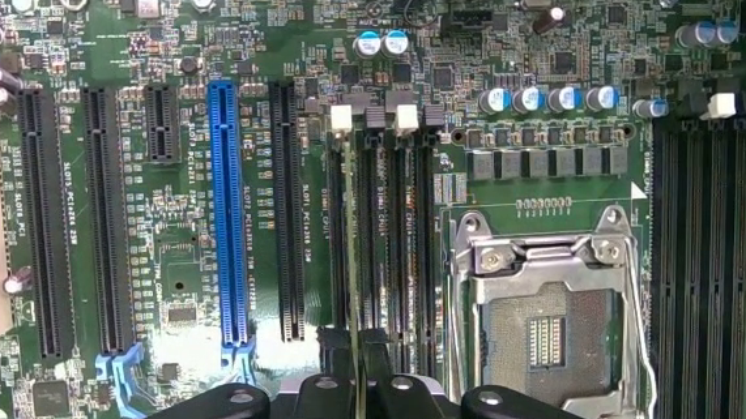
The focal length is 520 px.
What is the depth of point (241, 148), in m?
0.181
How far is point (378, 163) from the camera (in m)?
0.185
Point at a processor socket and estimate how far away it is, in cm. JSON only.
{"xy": [546, 317], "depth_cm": 19.4}
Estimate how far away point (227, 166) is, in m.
0.175
